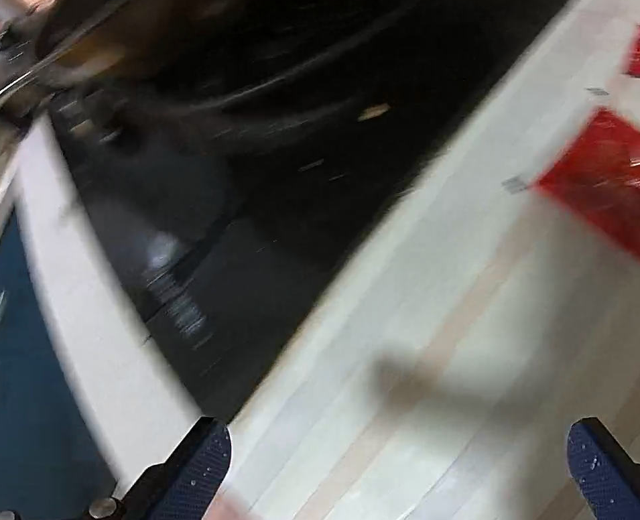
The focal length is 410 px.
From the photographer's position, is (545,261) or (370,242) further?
(370,242)

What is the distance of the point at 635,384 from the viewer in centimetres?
10.6

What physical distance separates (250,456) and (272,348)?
52 millimetres

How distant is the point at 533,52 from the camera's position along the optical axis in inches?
6.44

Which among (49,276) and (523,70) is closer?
(523,70)

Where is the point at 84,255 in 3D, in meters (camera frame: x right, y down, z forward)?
(-0.194, -0.008, 0.297)

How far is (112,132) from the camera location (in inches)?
13.14

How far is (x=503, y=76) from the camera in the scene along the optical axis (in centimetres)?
16.7

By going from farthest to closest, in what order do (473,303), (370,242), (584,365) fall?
1. (370,242)
2. (473,303)
3. (584,365)

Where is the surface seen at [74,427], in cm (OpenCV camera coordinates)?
(-72.4, 43.9, 94.4)

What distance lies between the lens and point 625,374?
0.109 m

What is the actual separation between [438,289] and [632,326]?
0.076m

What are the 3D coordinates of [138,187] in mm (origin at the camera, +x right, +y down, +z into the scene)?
(-134, -54, 277)

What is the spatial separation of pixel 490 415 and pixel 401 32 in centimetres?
19.8

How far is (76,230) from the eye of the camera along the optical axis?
12.56 inches

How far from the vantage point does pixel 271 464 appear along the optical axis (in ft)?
0.546

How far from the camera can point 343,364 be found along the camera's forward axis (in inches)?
6.44

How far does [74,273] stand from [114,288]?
7.8 centimetres

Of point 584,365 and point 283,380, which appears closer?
point 584,365

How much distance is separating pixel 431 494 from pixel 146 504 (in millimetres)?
107

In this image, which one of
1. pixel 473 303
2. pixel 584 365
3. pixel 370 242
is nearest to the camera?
pixel 584 365

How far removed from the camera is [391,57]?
0.651 feet

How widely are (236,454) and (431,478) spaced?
93mm
